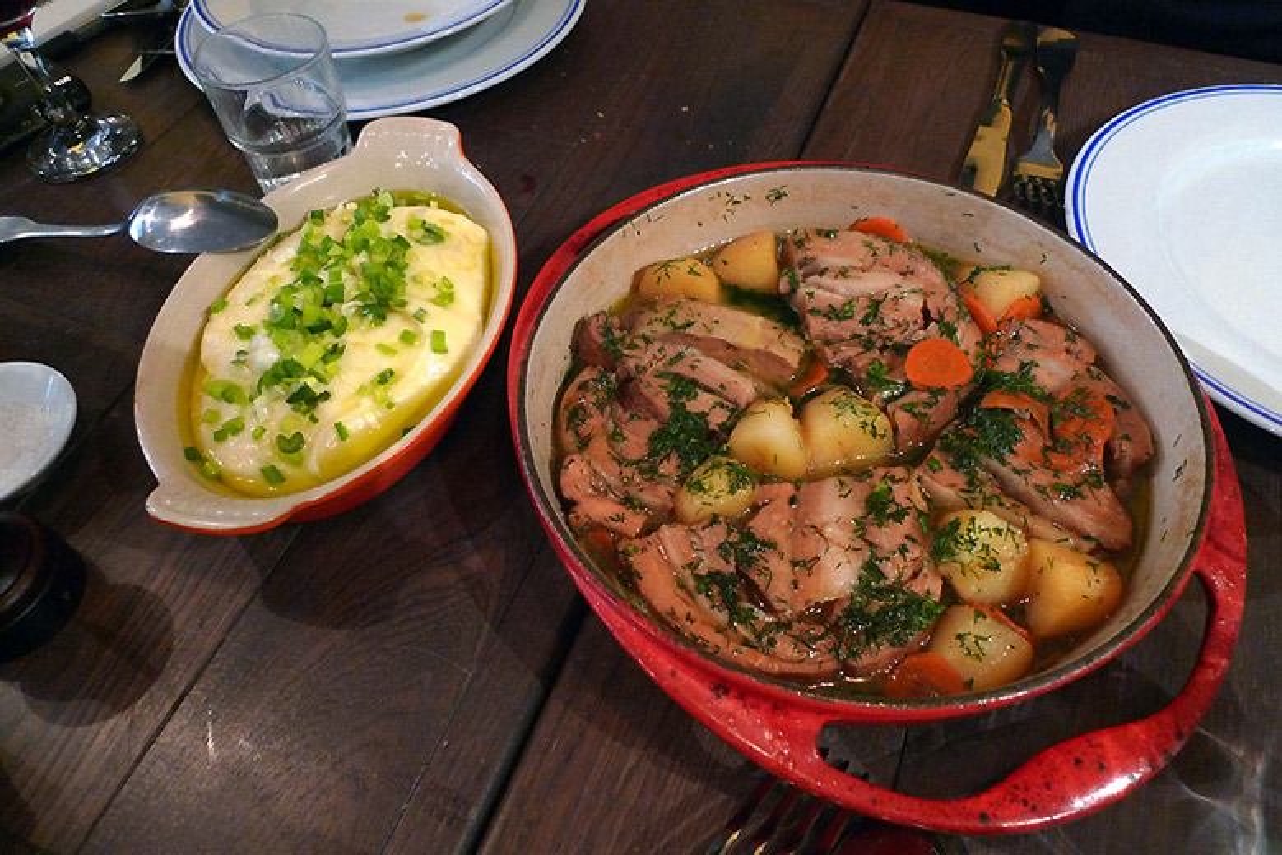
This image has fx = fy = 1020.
**Question:** What is the distance between the mashed potato at (334, 344) and the fork at (1042, 150), measured point to point? Roughly is fine.
**Answer:** 15 in

**Question:** Please determine whether the fork at (1042, 150) is closer to the camera than the mashed potato at (334, 344).
**Answer:** no

**Question:** Let me know whether point (822, 612) is farther from the camera than 8 in.
**Answer:** yes

**Question:** In the actual world, the small white bowl at (216, 273) is how far from the drinking glass at (275, 94)? Roughly is fine.
**Answer:** 6 in

